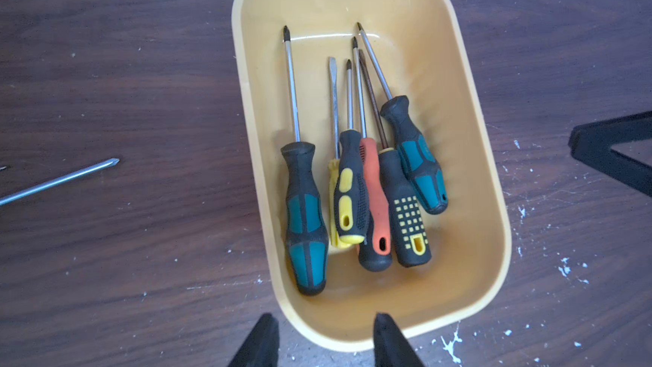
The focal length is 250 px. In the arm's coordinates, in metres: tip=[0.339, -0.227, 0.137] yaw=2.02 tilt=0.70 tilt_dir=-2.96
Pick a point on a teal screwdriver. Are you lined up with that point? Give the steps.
Teal screwdriver: at (306, 236)
Where the gripper would land if lowered straight down: (295, 274)
Offset right in the image ~ 0.007 m
Offset up in the image ~ 0.026 m
Image right, in the arm's axes = (cos(yaw), sin(yaw)) = (cos(2.02), sin(2.02)) = (-0.434, 0.901)
Image up, in the arm's axes = (-sin(yaw), cos(yaw)) = (-0.901, -0.434)
Move = offset right * image right + offset up * image up = 0.007 * (-0.434, 0.901) + 0.026 * (-0.901, -0.434) = (-0.026, -0.005) m
New position = tip + move = (0.339, -0.227) + (-0.026, -0.005) = (0.313, -0.232) m
Distance to move = sqrt((-0.026)**2 + (-0.005)**2) = 0.026 m
Lined up (within 0.02 m)? 0.026 >= 0.02, so no
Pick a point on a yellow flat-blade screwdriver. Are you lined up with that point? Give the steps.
Yellow flat-blade screwdriver: at (409, 236)
Where the gripper would land if lowered straight down: (295, 274)
Offset right in the image ~ 0.088 m
Offset up in the image ~ 0.024 m
Image right, in the arm's axes = (cos(yaw), sin(yaw)) = (cos(2.02), sin(2.02)) = (-0.434, 0.901)
Image up, in the arm's axes = (-sin(yaw), cos(yaw)) = (-0.901, -0.434)
Move = offset right * image right + offset up * image up = 0.088 * (-0.434, 0.901) + 0.024 * (-0.901, -0.434) = (-0.060, 0.069) m
New position = tip + move = (0.339, -0.227) + (-0.060, 0.069) = (0.279, -0.158) m
Distance to move = sqrt((-0.060)**2 + 0.069**2) = 0.091 m
Lined up (within 0.02 m)? 0.091 >= 0.02, so no
